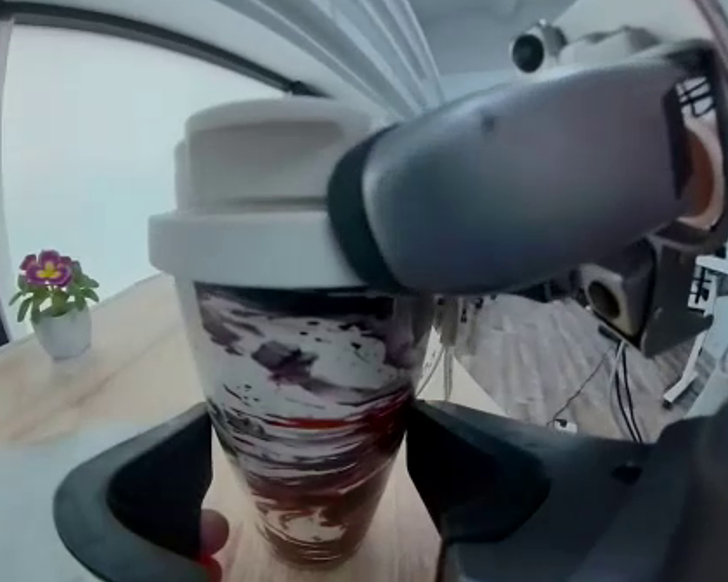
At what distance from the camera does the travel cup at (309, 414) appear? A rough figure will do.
7 cm.
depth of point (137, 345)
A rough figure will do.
29 cm.
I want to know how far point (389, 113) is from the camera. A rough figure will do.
227 cm.
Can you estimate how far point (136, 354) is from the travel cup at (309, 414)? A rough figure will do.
36 cm.
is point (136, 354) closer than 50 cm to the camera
Yes.
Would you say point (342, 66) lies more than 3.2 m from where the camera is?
No.
